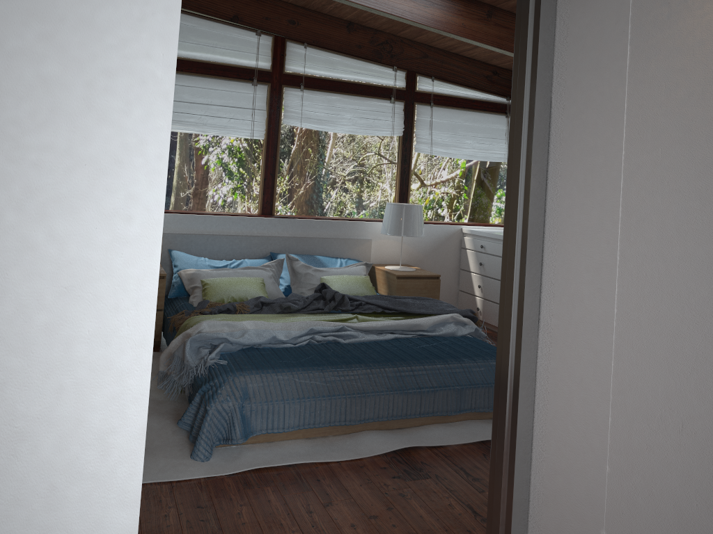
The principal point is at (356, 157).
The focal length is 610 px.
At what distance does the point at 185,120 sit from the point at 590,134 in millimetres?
4272

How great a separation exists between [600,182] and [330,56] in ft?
14.9

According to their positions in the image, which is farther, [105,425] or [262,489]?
[262,489]

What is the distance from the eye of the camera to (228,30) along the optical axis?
531 centimetres

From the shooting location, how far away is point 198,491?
2.41 m

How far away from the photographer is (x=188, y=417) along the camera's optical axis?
286 cm

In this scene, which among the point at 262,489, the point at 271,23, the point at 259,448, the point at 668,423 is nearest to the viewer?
the point at 668,423

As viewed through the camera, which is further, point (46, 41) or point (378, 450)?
point (378, 450)

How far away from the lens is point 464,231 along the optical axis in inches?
238

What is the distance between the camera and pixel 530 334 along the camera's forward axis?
1.46m

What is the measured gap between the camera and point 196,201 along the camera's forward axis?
5223 mm

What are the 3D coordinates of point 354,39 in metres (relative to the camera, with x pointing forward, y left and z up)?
(5.85, 0.02, 1.13)

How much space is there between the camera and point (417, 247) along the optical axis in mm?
5901

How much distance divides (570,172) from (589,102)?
0.54 feet

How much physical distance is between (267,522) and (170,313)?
7.88ft

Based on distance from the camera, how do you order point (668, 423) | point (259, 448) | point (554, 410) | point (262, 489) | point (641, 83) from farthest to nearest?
point (259, 448), point (262, 489), point (554, 410), point (641, 83), point (668, 423)

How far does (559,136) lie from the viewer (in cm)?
146

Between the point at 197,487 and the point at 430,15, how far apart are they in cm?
342

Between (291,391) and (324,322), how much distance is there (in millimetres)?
794

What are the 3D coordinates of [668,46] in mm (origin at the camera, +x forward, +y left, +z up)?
(1192, -613, 217)

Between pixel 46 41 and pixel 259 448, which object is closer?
pixel 46 41

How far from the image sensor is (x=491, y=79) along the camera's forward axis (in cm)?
646

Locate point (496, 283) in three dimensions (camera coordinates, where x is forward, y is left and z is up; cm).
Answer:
(551, -127, -115)
